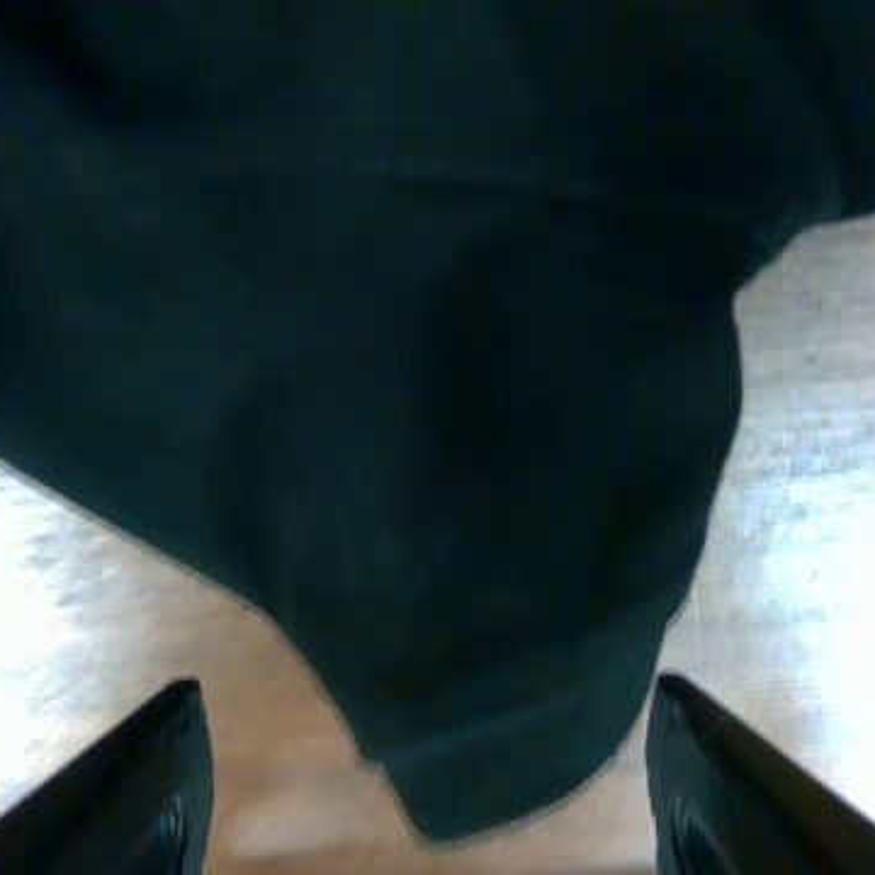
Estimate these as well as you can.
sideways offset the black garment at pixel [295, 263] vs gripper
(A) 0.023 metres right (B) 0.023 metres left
B

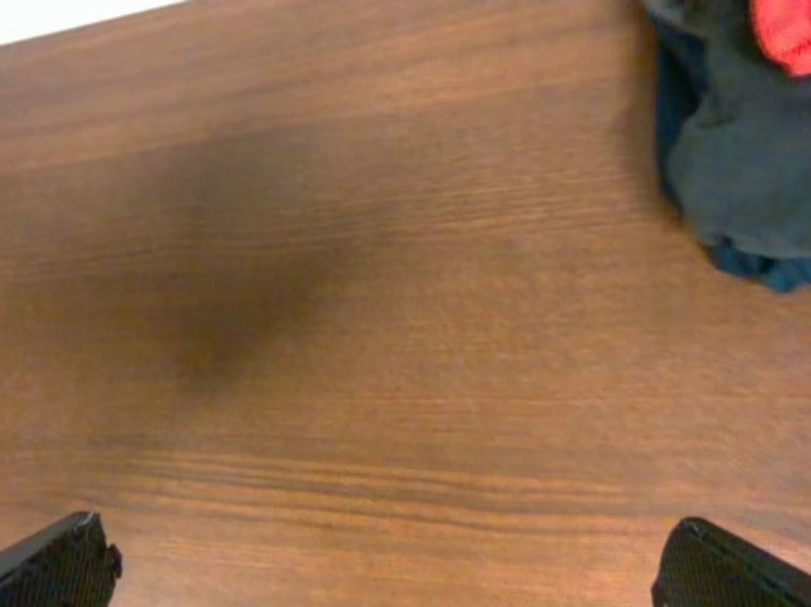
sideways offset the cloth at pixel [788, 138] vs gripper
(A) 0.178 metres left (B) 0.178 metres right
B

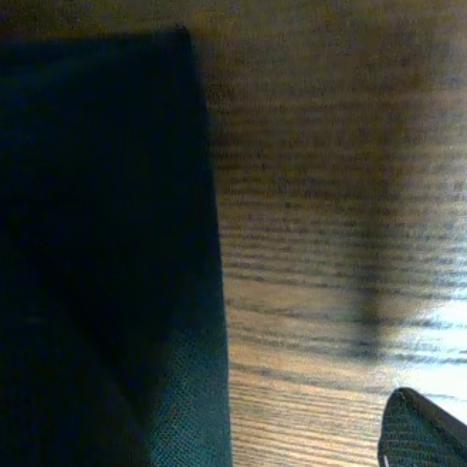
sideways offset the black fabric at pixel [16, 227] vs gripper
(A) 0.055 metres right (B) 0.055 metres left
B

